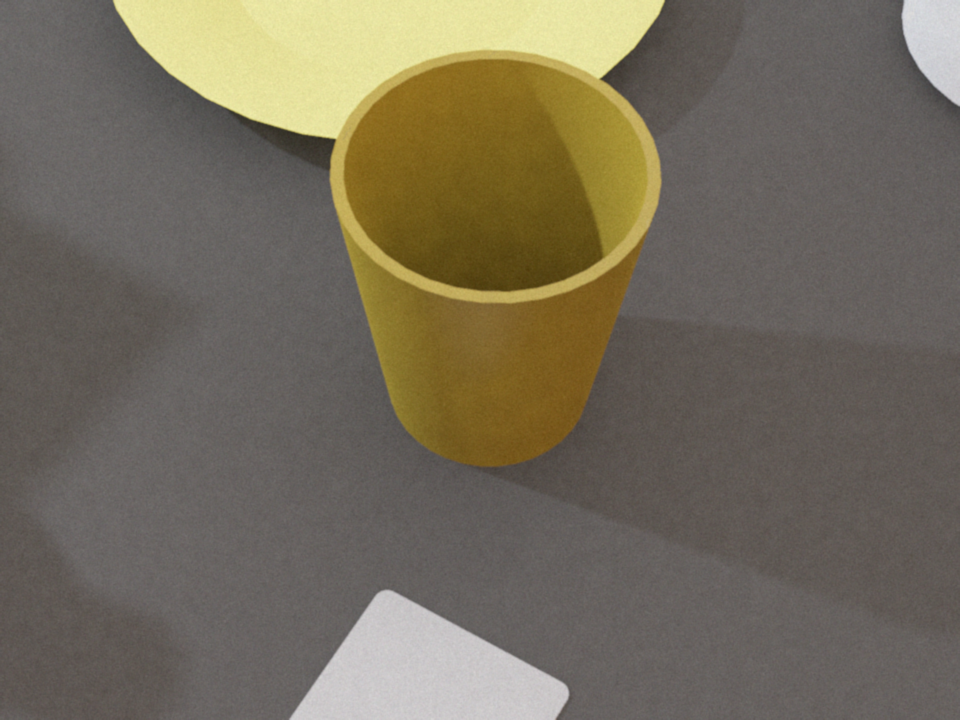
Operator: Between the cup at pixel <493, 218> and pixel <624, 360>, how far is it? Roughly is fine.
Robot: A straight line from pixel <624, 360> to the cup at pixel <493, 218> would be 0.05 meters long.
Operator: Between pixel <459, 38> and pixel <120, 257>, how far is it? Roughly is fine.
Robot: A straight line from pixel <120, 257> to pixel <459, 38> would be 0.12 meters long.
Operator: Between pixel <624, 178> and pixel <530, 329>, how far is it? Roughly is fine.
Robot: A straight line from pixel <530, 329> to pixel <624, 178> would be 0.05 meters long.
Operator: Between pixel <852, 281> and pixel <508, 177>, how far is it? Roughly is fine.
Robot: A straight line from pixel <508, 177> to pixel <852, 281> would be 0.11 meters long.
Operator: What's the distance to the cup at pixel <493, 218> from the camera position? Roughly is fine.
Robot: From the lens, the cup at pixel <493, 218> is about 0.50 meters away.
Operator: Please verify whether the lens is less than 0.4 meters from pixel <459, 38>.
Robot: no
